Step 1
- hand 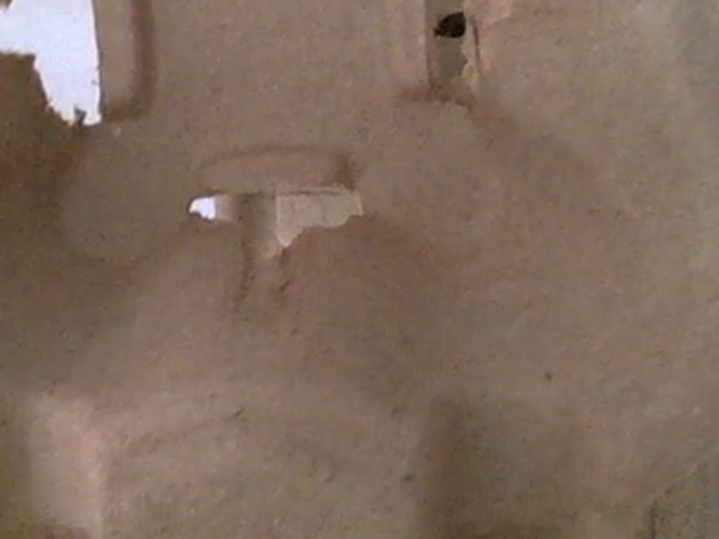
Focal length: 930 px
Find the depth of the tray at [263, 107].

10.1 centimetres

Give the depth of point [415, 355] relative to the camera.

8.7 centimetres

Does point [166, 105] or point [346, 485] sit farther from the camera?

Point [166, 105]

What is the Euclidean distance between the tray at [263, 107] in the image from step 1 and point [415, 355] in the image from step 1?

3.3 centimetres

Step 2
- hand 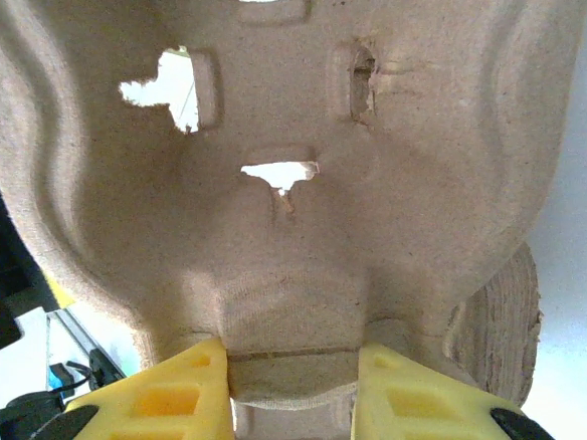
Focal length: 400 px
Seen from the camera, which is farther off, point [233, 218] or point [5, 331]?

Point [5, 331]

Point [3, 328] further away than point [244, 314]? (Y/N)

Y

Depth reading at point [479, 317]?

12.5 centimetres

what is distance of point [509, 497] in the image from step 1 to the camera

9.0 centimetres

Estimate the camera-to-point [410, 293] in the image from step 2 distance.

8.8 centimetres

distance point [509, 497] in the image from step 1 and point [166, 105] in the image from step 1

5.4 centimetres

